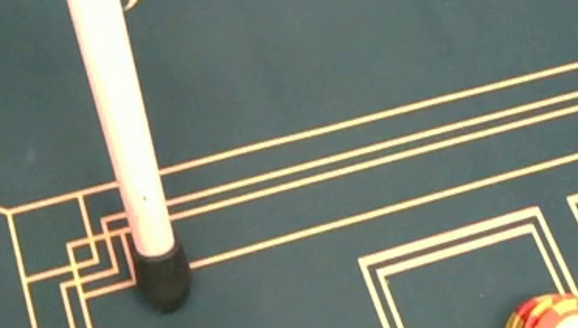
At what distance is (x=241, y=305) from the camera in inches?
9.49

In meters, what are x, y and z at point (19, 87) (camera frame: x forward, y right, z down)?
(0.266, -0.109, -0.031)

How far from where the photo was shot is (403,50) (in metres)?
0.298

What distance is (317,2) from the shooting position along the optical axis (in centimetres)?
30.3

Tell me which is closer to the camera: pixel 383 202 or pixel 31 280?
pixel 31 280

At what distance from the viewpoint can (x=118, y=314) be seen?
23.3 cm

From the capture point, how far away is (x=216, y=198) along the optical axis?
0.845 feet

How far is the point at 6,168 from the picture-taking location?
0.251 m

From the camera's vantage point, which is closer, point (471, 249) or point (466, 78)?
point (471, 249)

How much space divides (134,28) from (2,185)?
0.087m

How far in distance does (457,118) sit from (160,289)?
14.3 centimetres

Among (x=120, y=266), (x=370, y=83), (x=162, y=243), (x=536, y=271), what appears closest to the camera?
(x=162, y=243)

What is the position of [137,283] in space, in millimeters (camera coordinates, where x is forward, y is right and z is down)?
(227, -53, 42)

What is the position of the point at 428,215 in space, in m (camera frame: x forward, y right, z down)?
(0.267, 0.054, 0.021)

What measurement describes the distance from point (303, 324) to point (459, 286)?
0.062m

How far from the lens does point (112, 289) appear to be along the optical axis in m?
0.236

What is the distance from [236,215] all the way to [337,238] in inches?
1.56

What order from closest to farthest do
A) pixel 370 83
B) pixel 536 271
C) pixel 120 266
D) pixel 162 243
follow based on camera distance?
1. pixel 162 243
2. pixel 120 266
3. pixel 536 271
4. pixel 370 83

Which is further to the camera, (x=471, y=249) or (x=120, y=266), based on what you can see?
(x=471, y=249)

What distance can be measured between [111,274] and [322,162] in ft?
0.307

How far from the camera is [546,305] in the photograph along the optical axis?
0.797 ft

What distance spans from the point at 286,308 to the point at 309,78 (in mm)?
99

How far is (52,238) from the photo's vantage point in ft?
0.793
